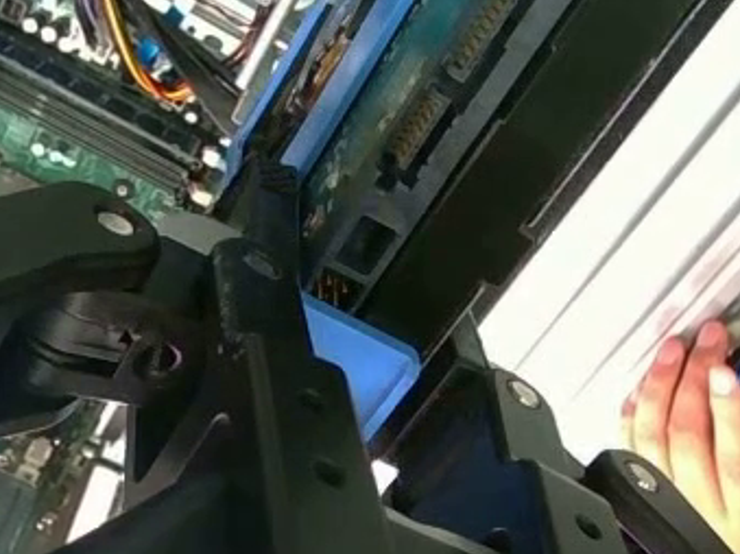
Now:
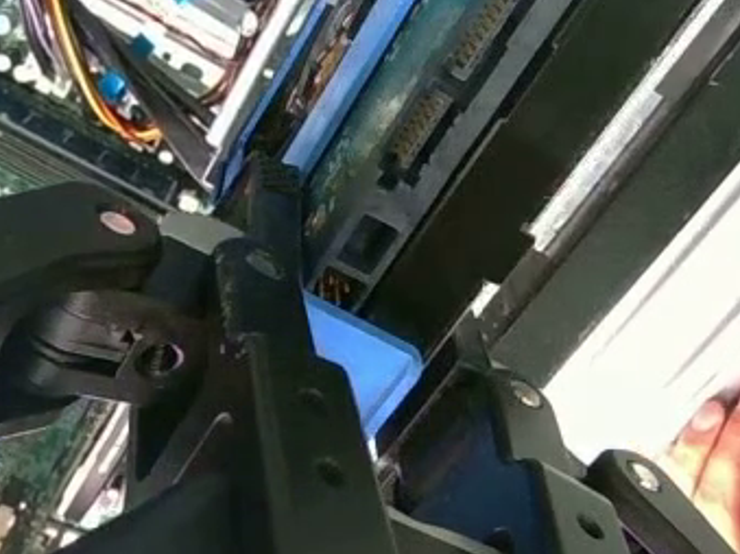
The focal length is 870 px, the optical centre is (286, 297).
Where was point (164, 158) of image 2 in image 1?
[189, 118]
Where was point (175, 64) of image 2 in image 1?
[199, 36]
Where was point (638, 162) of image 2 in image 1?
hidden
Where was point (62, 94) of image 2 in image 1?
[101, 62]
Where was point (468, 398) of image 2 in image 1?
on the gripper
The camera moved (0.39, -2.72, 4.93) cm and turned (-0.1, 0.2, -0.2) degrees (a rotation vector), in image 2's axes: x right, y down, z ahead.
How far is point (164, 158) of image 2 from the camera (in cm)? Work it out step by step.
In image 1: (189, 118)
Lens distortion: small
Corrected for the turn = (189, 118) rotated by (0.1, -0.2, 0.2) degrees = (187, 116)
Disparity in y = 116 - 158 = -42 px
Pixels from centre = 116 - 297 = -181 px
Depth = (focal length × move down - pixels from centre × move ahead) / disparity = (870 × (-2.72) - (-181) × 4.93) / (-42) = (-2366.4 - (-892.33)) / (-42) = -1474.07 / (-42) = 35.1 cm
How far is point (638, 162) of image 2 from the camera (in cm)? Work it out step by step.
In image 1: hidden, so can't triangulate
Depth by eye ≈ 19.3 cm
